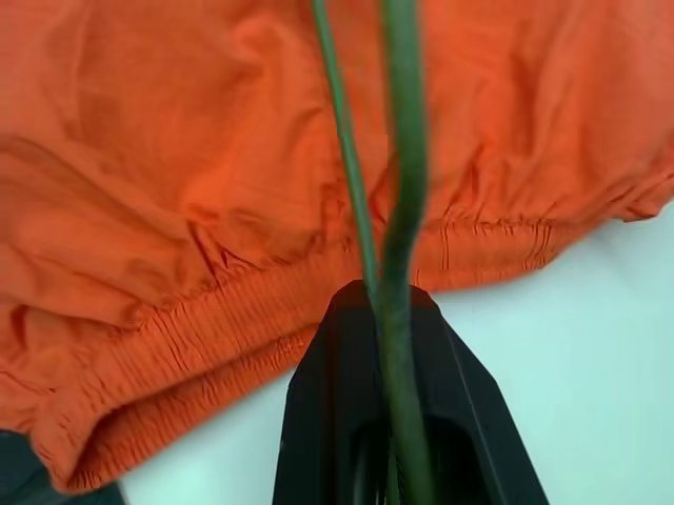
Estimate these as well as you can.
Looking from the camera, how much further away is the gathered waistband located at column 210, row 327 than the point at column 455, row 384? Measure in cm.

4.2 cm

How far is the point at column 300, row 104 from where the picture was taken? Measure in cm.

10.9 cm

the depth at the point at column 91, row 253? Measure in cm.

10.3 cm

Distance of the point at column 293, row 183 relative to the gathered waistband located at column 210, row 327? Measure in cm.

4.2 cm

Estimate the camera's range to the point at column 239, row 386. Measure in cm.

11.1 cm

Depth to the point at column 175, row 155, please. Measure in cm.

11.0 cm

